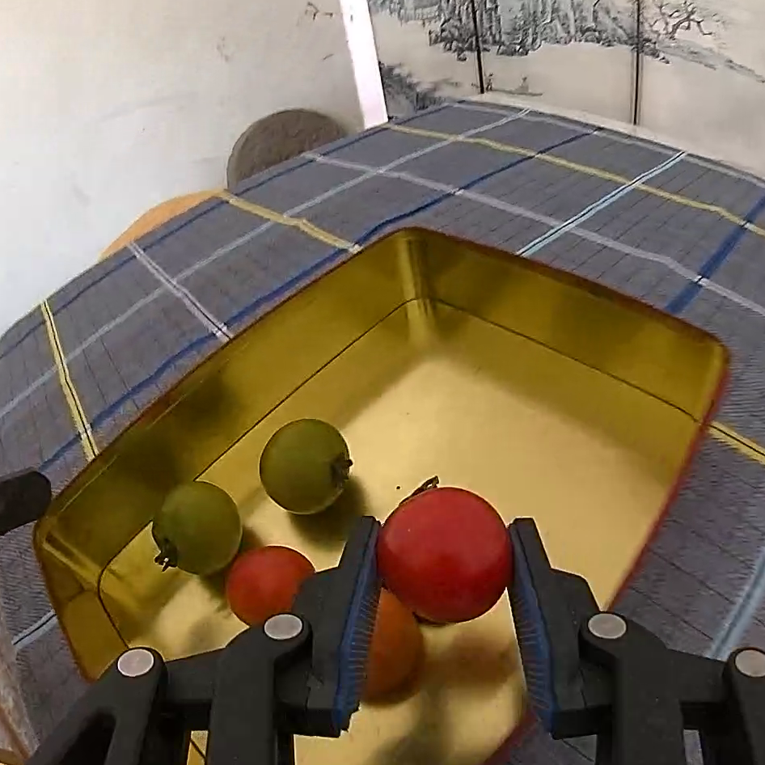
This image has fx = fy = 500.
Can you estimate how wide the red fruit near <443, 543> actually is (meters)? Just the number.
0.029
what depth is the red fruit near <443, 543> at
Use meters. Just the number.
0.099
